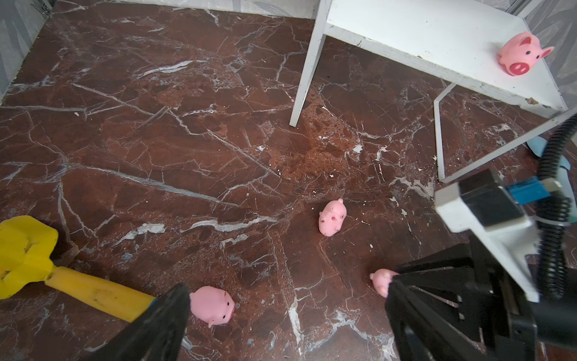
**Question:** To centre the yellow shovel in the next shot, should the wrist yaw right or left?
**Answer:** left

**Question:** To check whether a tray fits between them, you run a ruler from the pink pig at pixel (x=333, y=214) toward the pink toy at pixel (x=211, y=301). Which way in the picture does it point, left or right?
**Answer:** left

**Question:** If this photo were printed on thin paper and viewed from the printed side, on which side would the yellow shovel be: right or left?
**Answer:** left

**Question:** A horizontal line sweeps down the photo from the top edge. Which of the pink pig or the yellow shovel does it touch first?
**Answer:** the pink pig

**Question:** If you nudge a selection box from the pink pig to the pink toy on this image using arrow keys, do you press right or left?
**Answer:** left

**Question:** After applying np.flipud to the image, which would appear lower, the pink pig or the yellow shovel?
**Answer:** the pink pig

